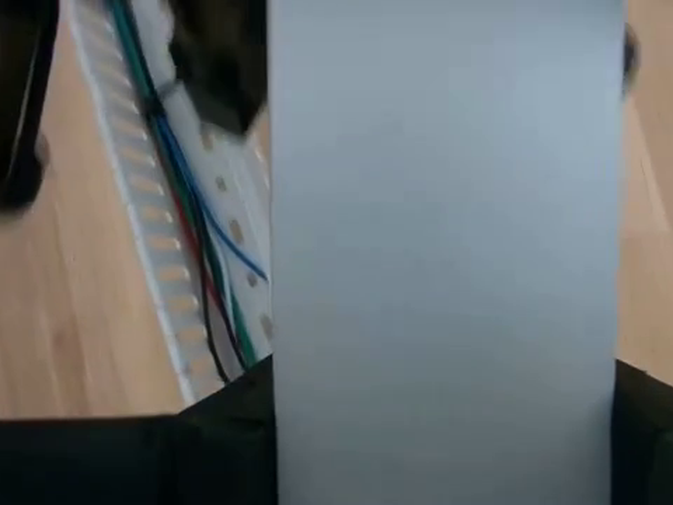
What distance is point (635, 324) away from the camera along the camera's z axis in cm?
20.0

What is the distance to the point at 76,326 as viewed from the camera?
0.241 metres

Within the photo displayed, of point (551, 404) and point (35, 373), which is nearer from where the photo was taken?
point (551, 404)

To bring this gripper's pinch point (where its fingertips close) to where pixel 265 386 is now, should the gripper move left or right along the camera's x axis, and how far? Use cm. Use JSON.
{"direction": "left", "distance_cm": 3.2}

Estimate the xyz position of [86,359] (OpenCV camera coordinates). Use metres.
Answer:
(-0.124, 0.053, 0.239)

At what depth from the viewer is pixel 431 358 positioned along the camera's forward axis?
0.061m

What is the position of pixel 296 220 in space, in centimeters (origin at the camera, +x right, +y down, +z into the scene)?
(-0.5, -0.4, 6.1)

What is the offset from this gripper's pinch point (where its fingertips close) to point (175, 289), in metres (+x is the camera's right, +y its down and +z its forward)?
(-0.099, -0.001, 0.123)

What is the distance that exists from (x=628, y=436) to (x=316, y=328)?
0.047 m

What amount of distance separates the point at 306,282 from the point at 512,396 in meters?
0.033

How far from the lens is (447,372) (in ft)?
0.202

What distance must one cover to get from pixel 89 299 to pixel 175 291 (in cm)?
4.8

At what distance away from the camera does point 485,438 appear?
6.2 cm

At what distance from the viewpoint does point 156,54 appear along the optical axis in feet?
0.807

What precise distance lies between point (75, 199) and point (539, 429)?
251 mm

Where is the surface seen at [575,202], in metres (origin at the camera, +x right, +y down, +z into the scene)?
(0.032, -0.007, 0.058)

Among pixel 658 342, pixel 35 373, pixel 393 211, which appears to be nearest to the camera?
pixel 393 211

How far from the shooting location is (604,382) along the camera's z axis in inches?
2.40

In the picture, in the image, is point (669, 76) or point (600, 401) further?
point (669, 76)

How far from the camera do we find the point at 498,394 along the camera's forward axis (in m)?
0.061

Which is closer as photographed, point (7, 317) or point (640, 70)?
point (640, 70)

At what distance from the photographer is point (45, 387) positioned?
24.0 centimetres

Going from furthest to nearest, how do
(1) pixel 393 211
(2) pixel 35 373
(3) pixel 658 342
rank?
(2) pixel 35 373 → (3) pixel 658 342 → (1) pixel 393 211

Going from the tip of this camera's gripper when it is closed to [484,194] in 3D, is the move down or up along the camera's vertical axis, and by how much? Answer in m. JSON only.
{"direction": "up", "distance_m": 0.027}

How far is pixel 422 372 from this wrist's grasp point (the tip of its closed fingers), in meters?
0.047

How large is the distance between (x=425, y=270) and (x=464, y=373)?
0.051 ft
